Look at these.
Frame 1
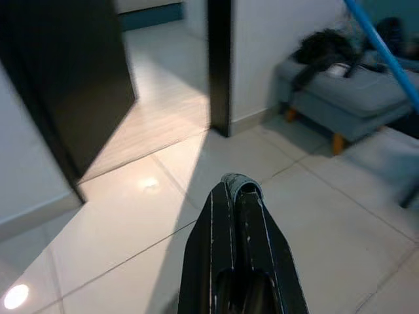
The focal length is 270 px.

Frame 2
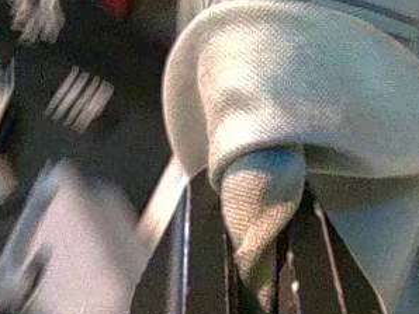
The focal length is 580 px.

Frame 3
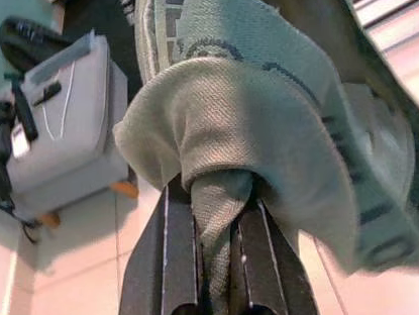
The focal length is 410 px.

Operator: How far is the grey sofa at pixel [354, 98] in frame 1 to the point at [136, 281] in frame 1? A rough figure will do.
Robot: 96 cm
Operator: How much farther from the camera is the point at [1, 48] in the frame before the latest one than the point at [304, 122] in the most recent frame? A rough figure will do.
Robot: 75 cm
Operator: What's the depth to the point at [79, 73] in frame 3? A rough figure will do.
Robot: 110 cm
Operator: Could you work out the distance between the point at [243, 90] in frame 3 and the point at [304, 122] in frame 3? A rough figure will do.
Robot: 2 cm
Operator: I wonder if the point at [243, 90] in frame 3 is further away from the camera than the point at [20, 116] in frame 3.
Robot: no
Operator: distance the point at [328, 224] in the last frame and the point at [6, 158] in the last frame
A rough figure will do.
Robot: 104 cm
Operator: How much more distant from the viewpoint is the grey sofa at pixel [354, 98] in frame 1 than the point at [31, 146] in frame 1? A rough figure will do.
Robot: 19 cm
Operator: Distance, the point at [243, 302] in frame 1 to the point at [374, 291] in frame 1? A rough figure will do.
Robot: 94 cm
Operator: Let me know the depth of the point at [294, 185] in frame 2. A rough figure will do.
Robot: 8 cm
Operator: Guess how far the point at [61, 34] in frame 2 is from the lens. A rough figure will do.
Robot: 88 cm
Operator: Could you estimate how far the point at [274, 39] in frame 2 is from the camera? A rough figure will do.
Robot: 9 cm
